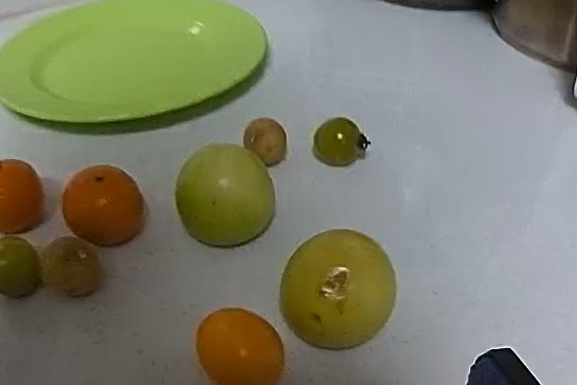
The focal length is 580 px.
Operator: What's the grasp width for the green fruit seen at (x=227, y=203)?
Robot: about 4.7cm
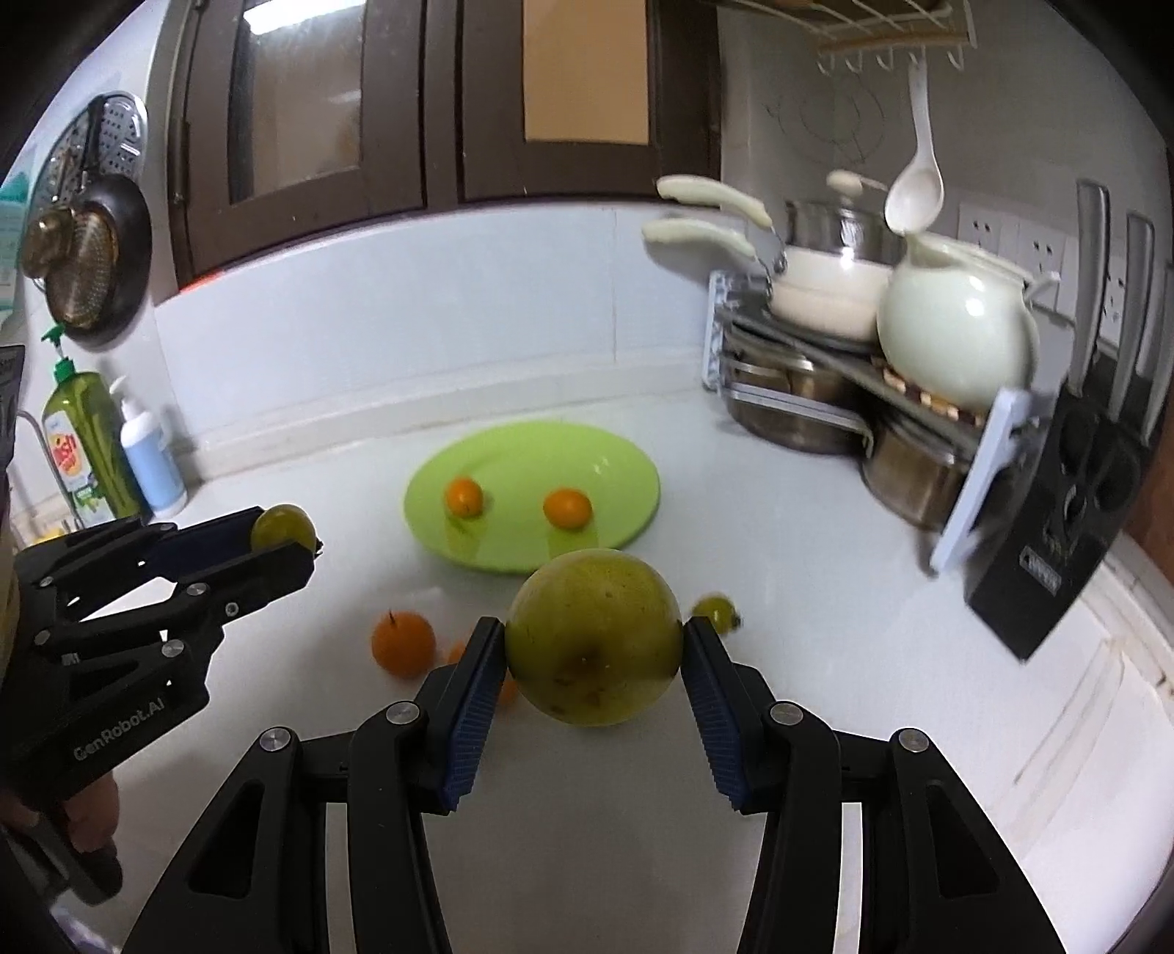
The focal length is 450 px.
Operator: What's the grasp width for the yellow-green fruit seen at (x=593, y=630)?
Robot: about 4.4cm
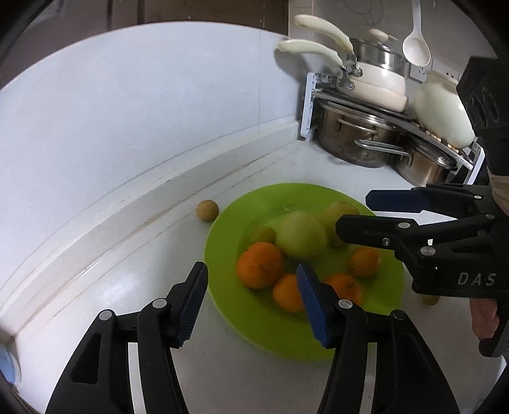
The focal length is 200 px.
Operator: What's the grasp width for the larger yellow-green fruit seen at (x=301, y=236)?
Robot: about 4.9cm
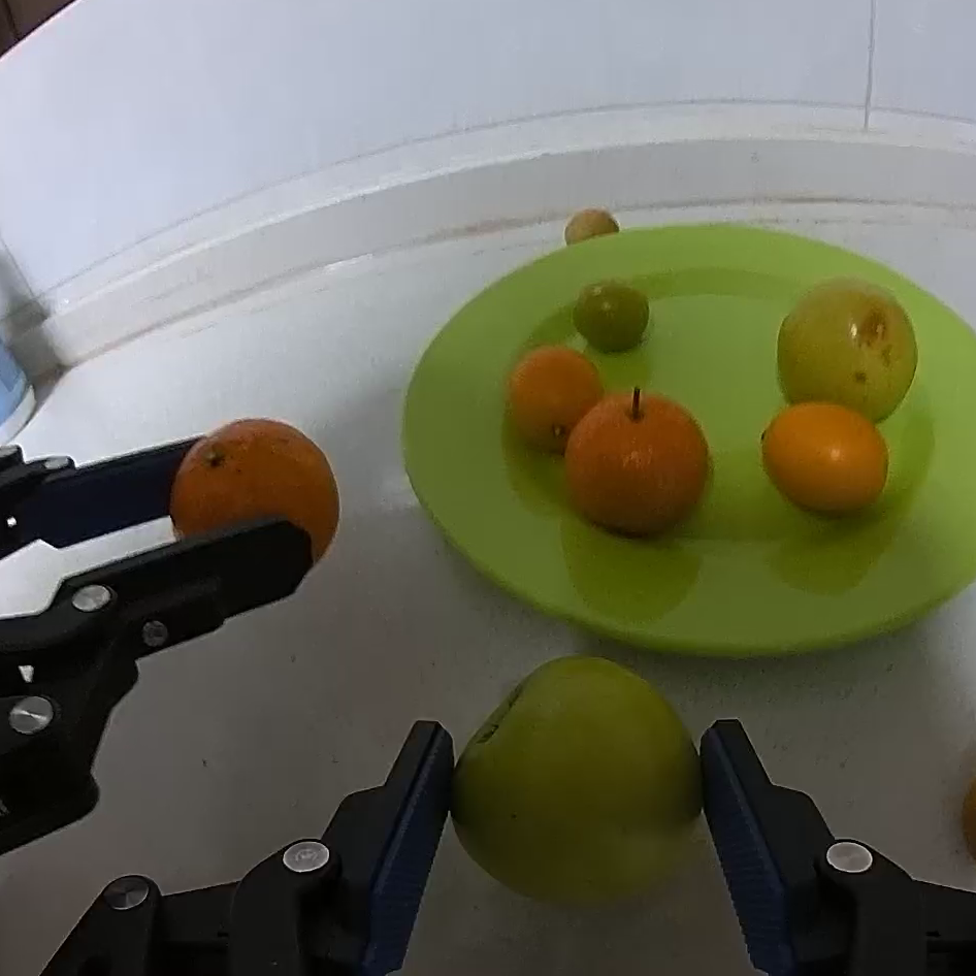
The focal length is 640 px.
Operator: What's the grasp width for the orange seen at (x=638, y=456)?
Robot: about 3.9cm
